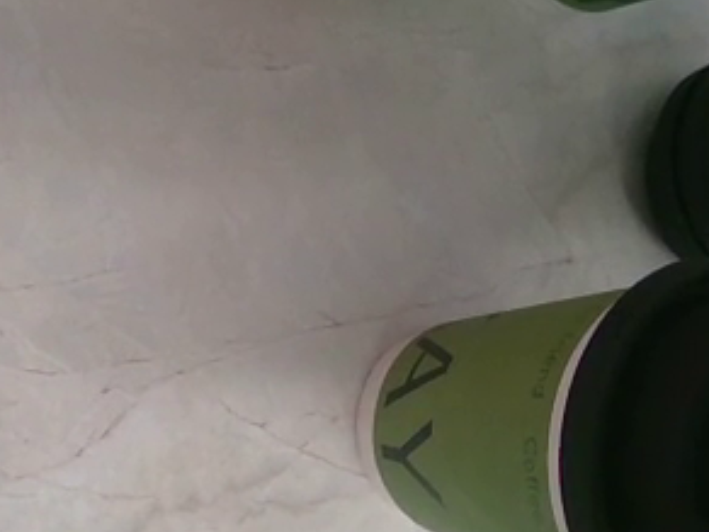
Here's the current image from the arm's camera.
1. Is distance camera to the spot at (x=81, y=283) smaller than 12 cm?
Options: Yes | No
No
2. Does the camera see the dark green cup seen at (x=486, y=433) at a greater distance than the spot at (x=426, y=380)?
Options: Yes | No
No
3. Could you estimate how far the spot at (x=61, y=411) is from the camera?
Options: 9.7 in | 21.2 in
9.7 in
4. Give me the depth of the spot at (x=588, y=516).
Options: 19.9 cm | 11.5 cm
19.9 cm
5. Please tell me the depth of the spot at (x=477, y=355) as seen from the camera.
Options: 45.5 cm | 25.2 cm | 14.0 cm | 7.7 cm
25.2 cm
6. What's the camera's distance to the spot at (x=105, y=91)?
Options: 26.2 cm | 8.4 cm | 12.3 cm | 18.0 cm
26.2 cm
